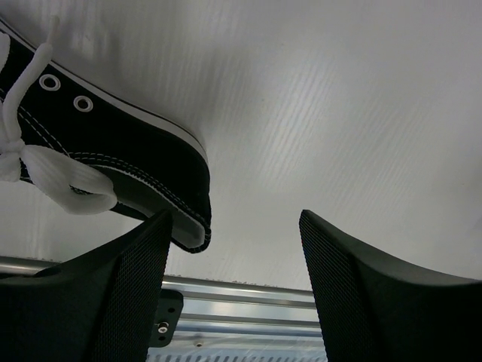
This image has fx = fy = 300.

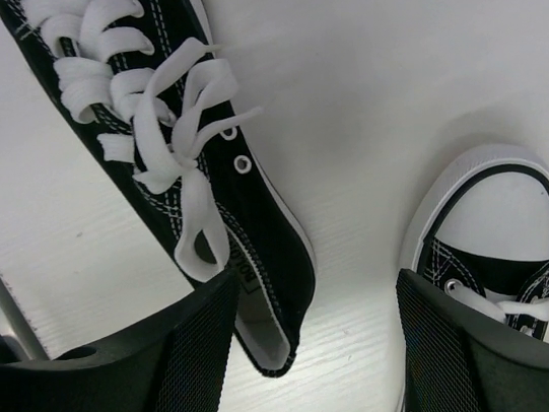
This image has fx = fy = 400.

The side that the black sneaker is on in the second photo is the right.
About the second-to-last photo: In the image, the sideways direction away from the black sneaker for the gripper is right.
